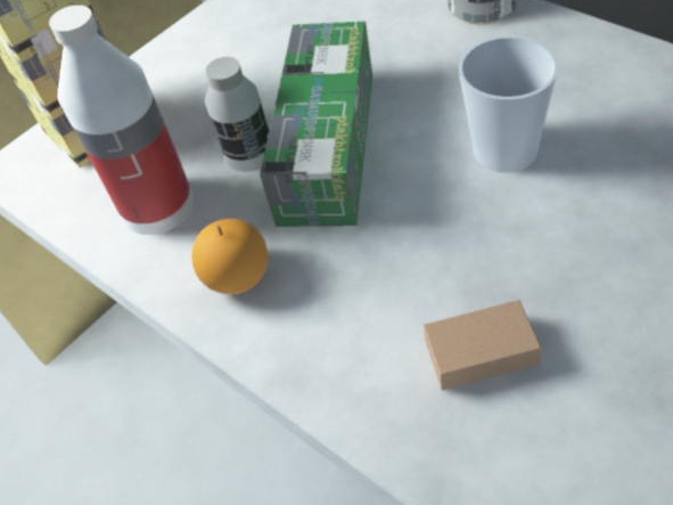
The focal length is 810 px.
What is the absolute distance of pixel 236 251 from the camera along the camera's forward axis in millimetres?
630

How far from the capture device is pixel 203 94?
83.4 centimetres

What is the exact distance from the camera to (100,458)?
133.5 cm

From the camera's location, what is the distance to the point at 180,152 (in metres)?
0.78

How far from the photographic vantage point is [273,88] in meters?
0.82

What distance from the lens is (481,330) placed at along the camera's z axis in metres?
0.59

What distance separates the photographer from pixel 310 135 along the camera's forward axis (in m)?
0.68

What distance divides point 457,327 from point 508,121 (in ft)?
0.58

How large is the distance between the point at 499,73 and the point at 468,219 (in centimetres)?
13.2

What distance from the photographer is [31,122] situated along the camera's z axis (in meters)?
1.21

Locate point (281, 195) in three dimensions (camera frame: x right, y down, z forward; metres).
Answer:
(-0.045, -0.047, 0.674)

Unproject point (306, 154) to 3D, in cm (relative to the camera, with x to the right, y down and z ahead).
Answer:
(-2.4, -8.0, 66.3)

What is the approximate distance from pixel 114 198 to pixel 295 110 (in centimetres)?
17.1

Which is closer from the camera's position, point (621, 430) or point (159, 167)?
point (621, 430)

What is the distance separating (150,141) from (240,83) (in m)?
0.10
